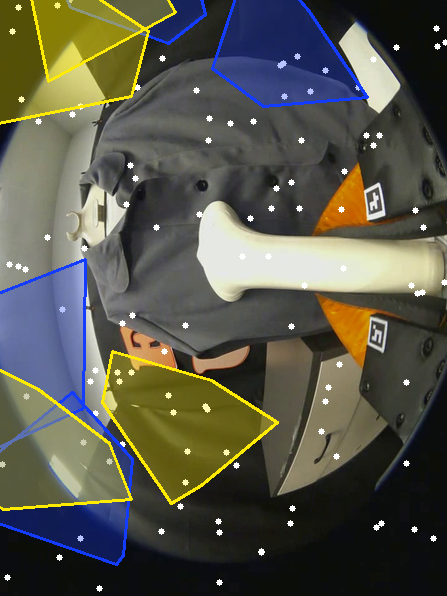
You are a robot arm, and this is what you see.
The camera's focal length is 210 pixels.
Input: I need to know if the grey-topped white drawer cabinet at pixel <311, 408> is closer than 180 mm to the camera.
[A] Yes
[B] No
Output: B
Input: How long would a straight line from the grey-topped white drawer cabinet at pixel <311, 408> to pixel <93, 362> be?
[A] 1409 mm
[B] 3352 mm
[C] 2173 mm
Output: C
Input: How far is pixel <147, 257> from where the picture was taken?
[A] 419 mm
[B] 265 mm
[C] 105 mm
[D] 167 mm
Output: B
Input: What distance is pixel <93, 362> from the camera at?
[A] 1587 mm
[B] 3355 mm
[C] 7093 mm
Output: A
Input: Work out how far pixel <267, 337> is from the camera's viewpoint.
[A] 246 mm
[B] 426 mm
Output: A
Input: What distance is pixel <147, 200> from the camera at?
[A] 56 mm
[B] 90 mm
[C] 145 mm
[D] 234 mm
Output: D
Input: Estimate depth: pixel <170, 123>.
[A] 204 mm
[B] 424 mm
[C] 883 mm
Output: A
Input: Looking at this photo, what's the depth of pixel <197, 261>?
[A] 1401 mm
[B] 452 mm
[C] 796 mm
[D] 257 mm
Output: D
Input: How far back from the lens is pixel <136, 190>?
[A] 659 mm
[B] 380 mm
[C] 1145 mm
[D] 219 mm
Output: D
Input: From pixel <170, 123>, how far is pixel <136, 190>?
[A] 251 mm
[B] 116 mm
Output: B
